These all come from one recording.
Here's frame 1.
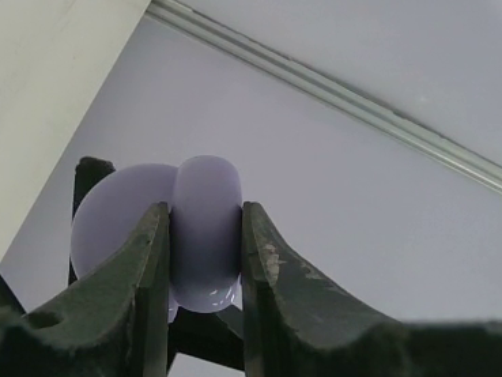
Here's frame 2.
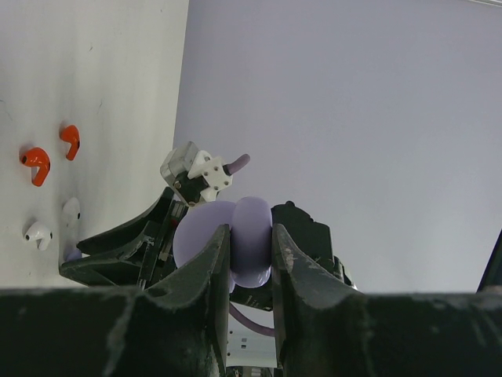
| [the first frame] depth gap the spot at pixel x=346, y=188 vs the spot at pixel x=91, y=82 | 0.18 metres |
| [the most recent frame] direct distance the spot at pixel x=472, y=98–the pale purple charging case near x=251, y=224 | 0.84 metres |
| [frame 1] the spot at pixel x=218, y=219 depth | 0.14 metres |
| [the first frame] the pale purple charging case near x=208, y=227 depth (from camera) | 0.14 metres |
